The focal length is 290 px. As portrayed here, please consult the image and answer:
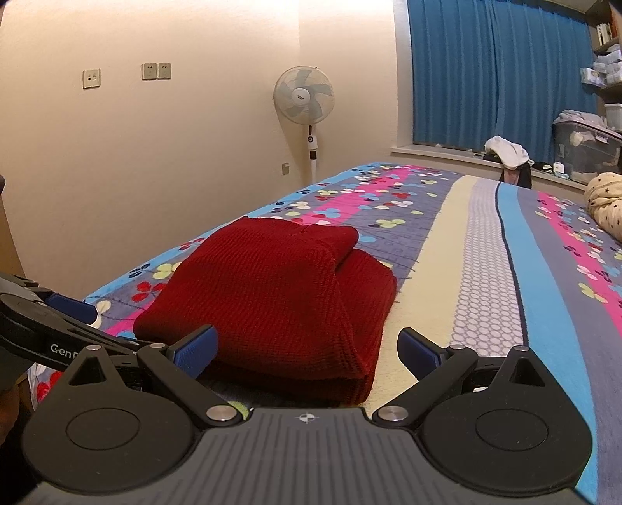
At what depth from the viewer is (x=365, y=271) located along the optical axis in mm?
371

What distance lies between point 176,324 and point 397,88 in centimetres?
214.1

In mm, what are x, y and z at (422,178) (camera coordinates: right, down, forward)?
(503, -360, 1183)

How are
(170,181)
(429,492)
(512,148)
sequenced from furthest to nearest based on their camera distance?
(512,148) > (170,181) > (429,492)

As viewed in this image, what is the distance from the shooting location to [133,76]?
0.963m

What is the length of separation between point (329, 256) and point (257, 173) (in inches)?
69.78

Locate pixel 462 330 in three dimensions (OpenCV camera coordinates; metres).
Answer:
(0.197, 0.089, 0.328)

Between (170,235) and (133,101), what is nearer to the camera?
(133,101)

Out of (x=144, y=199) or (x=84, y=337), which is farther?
(x=144, y=199)

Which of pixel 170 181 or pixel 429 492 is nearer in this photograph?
pixel 429 492

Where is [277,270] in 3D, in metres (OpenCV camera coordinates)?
(-0.032, 0.011, 0.309)

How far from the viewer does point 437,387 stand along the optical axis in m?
0.066

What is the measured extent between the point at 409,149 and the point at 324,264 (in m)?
1.984

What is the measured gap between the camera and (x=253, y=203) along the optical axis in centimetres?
197.1

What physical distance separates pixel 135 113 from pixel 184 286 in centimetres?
121.8

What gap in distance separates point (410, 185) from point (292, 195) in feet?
1.575

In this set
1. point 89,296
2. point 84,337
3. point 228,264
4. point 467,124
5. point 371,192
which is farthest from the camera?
point 467,124

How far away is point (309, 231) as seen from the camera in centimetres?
43.1

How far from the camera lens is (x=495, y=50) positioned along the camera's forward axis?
63.91 inches

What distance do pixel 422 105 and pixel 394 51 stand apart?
0.743 m

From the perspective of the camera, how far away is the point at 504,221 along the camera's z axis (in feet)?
2.368

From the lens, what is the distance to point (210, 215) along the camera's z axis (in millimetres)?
1654

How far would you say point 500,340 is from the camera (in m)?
0.299
